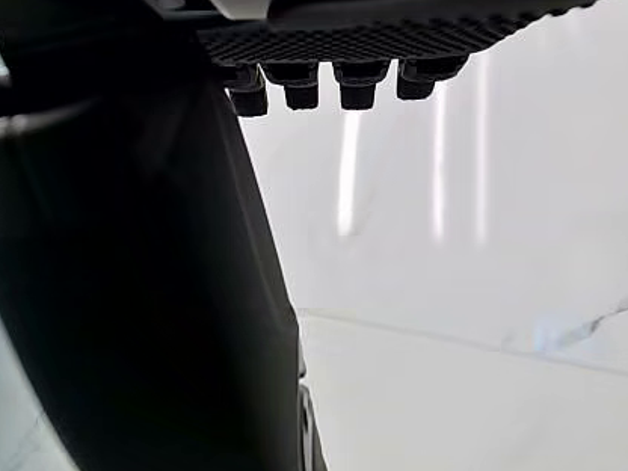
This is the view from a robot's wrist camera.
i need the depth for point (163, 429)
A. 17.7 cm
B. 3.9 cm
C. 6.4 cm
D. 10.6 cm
C. 6.4 cm
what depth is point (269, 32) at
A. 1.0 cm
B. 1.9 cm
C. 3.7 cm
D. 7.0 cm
D. 7.0 cm
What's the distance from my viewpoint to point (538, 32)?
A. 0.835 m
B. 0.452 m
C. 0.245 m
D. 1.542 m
B. 0.452 m
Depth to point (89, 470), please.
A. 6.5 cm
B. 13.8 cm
A. 6.5 cm
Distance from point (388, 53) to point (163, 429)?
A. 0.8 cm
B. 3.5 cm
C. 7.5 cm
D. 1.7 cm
C. 7.5 cm
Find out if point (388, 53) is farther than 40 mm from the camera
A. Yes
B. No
A. Yes
